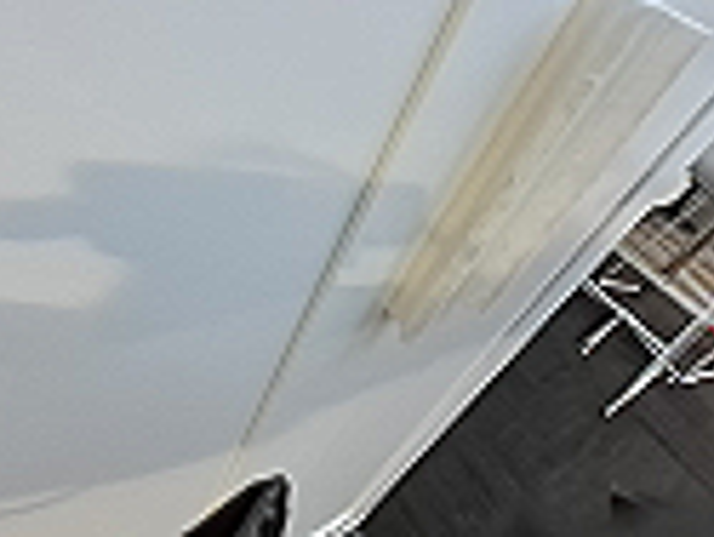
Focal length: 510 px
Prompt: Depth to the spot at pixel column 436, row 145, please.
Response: 9.2 in

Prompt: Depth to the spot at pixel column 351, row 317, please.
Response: 12.5 in

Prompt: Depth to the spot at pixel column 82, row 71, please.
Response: 4.8 in

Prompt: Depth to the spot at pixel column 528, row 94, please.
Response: 9.4 in

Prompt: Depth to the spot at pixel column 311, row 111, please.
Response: 6.9 in

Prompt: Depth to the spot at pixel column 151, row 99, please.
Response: 5.4 in

